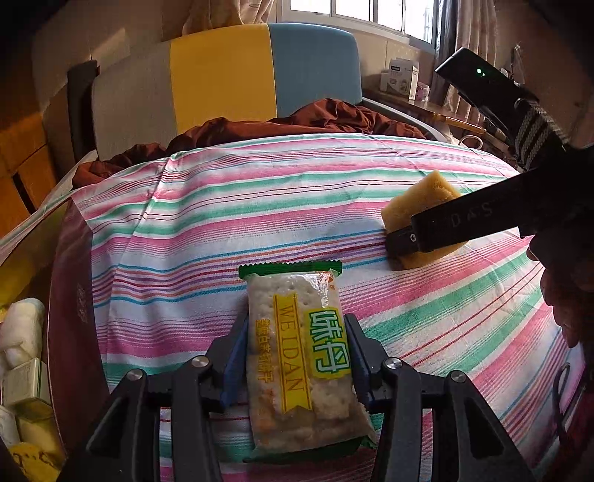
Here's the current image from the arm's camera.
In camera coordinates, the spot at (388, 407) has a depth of 62 mm.
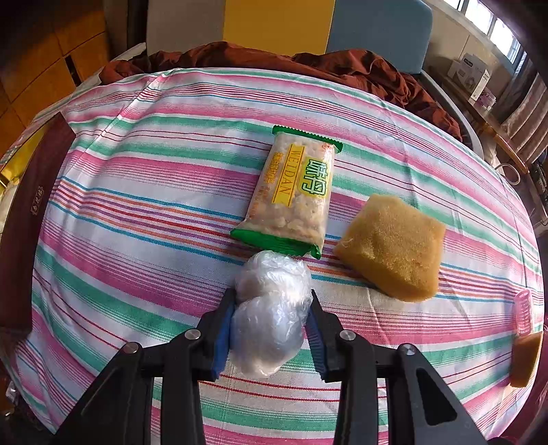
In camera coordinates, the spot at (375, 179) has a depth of 170 mm.
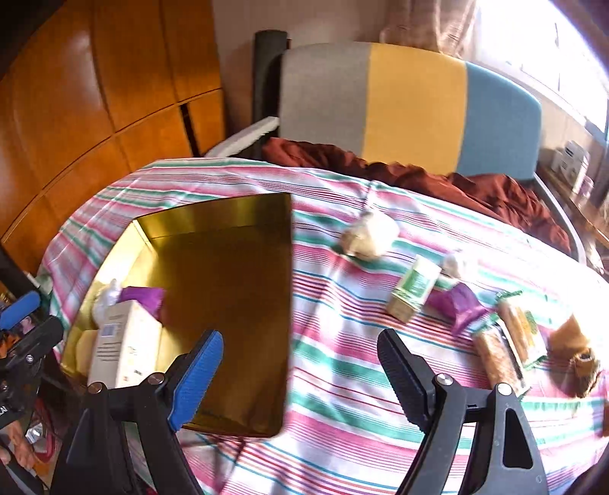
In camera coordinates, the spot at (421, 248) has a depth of 288 mm.
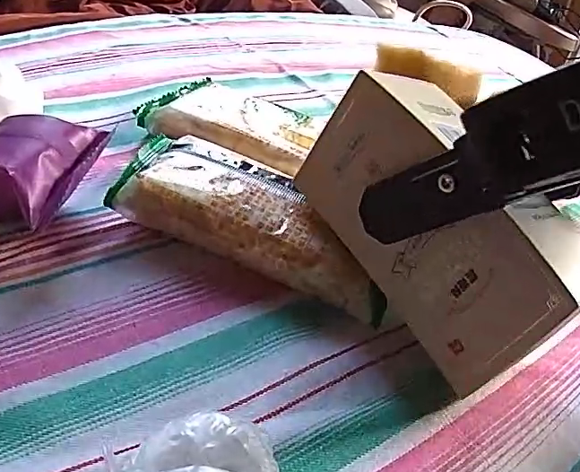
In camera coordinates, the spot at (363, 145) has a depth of 176 mm.
